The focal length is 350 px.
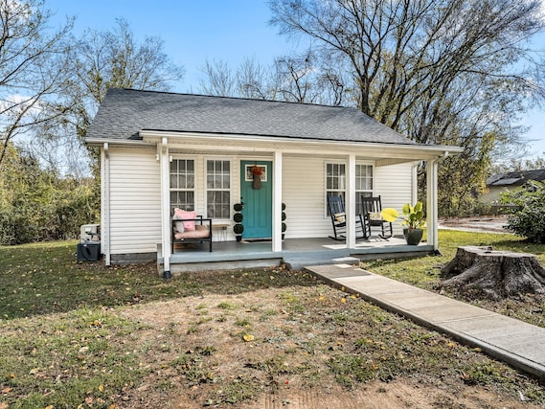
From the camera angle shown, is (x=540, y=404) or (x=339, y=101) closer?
(x=540, y=404)

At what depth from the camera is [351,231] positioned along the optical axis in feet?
23.6

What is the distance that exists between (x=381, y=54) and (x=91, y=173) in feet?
44.6

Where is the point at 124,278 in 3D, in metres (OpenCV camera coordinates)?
(-2.51, 1.25, 5.93)

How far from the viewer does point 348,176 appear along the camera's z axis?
708 cm

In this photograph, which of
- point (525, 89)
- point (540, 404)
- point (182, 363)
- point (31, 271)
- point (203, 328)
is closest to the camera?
point (540, 404)

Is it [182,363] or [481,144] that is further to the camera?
[481,144]

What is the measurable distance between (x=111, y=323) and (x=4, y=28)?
505 inches

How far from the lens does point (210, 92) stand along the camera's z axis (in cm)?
1945

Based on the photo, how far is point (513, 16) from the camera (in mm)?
13726

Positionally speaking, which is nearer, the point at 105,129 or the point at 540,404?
the point at 540,404

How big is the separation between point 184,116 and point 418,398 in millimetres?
7125

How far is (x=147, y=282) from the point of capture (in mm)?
5658

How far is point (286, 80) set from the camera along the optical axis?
61.6ft

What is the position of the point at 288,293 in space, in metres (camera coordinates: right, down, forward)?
(0.22, 1.24, 4.94)

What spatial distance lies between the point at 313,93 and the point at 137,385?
1809cm

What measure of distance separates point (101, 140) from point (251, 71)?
47.1 ft

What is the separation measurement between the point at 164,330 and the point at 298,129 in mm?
5657

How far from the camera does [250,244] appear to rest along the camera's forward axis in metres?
7.69

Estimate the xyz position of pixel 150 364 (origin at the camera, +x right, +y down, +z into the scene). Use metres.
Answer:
(-0.97, 1.28, 2.81)

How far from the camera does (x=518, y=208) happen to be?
380 inches

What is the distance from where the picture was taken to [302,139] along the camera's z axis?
6.56 metres

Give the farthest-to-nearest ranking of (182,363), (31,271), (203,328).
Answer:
1. (31,271)
2. (203,328)
3. (182,363)
